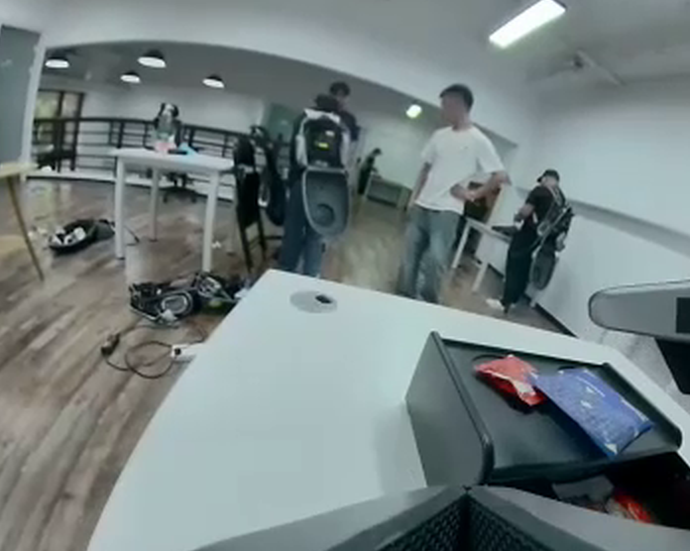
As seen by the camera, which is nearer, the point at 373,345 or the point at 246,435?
the point at 246,435

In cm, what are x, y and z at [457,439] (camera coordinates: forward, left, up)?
(15.4, -6.2, -9.9)

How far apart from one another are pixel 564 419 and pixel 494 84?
4939 mm

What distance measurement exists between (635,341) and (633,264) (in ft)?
2.494

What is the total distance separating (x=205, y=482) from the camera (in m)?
0.173

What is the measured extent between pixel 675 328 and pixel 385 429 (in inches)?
8.93

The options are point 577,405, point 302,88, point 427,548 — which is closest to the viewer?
point 427,548

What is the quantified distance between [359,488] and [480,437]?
10.0 centimetres

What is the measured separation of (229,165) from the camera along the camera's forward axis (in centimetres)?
211.9

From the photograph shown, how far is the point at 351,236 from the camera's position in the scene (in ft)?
13.657

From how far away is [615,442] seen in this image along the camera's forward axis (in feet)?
0.419

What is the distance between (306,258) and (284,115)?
3085 mm

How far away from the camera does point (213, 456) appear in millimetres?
193

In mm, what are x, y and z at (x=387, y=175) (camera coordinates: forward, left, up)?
(5188, -652, 1714)

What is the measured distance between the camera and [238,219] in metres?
2.253

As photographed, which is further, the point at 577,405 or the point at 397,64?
the point at 397,64

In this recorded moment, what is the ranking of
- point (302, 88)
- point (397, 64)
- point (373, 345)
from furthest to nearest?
point (302, 88)
point (397, 64)
point (373, 345)

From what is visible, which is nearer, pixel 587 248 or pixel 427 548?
pixel 427 548

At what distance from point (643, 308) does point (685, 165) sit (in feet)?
9.985

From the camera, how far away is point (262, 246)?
273.3cm

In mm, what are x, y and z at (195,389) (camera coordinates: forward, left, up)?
(253, 132, -89)

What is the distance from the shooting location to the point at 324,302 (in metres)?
0.454

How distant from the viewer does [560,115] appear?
129.93 inches
